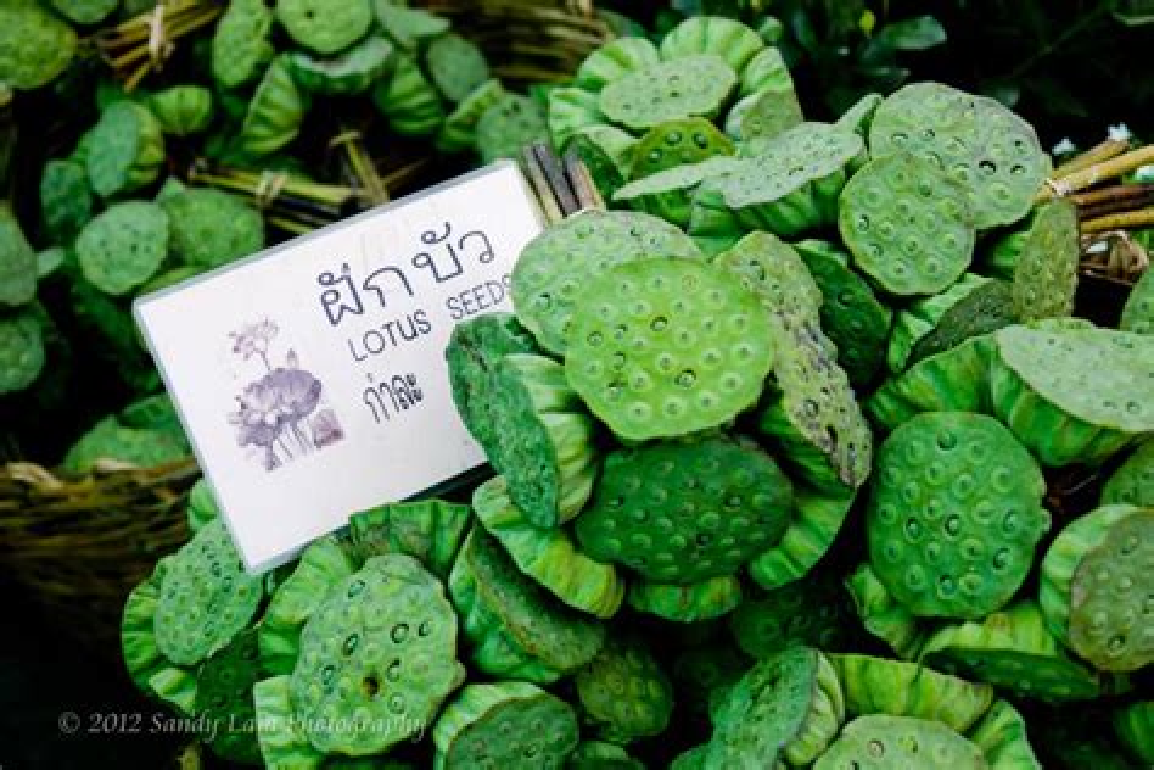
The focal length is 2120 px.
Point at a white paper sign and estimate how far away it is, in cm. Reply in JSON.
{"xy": [339, 359], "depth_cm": 100.7}
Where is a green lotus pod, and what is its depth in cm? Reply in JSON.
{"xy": [685, 510], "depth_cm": 87.6}
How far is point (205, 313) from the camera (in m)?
0.999
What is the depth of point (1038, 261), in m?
0.968
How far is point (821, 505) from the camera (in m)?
0.903
